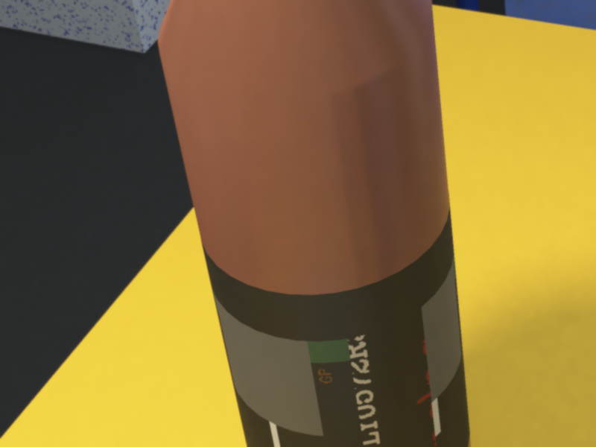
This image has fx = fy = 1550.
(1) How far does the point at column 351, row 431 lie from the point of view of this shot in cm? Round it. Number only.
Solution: 55
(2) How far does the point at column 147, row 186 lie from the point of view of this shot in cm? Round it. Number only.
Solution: 216
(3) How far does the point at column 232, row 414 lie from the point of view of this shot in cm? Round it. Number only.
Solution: 69
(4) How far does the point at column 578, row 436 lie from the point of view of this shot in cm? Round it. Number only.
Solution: 65
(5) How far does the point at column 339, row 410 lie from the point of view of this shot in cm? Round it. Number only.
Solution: 54
